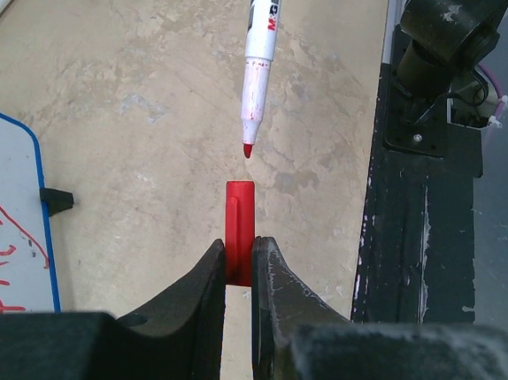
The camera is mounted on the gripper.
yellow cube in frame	0
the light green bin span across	Can't see any light green bin
